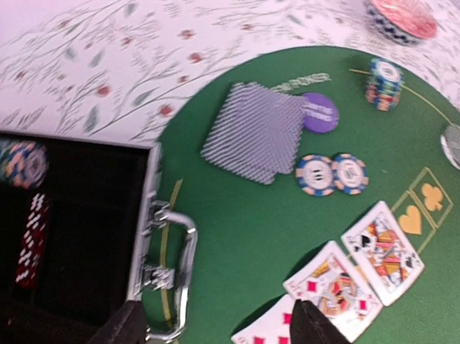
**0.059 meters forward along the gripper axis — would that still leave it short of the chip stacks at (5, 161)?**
Yep.

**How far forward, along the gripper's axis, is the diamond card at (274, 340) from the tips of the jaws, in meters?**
Around 0.060 meters.

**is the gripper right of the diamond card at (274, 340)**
Nope.

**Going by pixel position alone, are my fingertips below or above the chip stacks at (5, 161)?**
Below.

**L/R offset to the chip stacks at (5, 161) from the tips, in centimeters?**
18.3 centimeters left.

